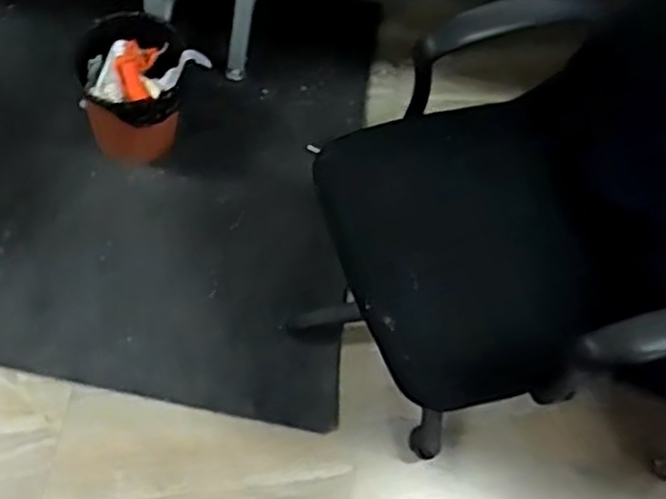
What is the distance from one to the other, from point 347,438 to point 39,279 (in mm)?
745

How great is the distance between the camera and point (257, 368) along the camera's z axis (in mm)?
1564

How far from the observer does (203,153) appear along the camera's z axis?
170.2cm

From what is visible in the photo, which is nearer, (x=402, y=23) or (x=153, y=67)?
(x=153, y=67)

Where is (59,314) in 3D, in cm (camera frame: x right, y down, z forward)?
(-60.3, 14.5, 152.0)

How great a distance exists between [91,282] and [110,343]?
14.5cm

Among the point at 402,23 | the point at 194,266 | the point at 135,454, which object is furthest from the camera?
the point at 402,23

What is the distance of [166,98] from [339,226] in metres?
0.50

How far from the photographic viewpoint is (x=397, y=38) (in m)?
1.91

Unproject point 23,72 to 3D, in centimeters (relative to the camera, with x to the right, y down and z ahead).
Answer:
(-74.8, -43.0, 162.7)

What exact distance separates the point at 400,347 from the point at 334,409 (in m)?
0.42

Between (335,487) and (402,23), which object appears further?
(402,23)

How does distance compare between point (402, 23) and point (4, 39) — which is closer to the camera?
point (4, 39)

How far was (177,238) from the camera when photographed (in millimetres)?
1621

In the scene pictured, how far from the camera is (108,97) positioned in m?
1.52

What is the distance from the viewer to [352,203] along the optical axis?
1294 millimetres

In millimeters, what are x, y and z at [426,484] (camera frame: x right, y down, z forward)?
(174, 476, 1573)

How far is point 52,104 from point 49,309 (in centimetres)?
50.2

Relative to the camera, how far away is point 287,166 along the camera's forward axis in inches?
69.37

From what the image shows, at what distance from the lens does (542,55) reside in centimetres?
152.9

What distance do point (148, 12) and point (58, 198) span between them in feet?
1.56

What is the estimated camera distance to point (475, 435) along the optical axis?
5.128 feet

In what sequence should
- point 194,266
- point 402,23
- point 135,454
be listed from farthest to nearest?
point 402,23
point 194,266
point 135,454
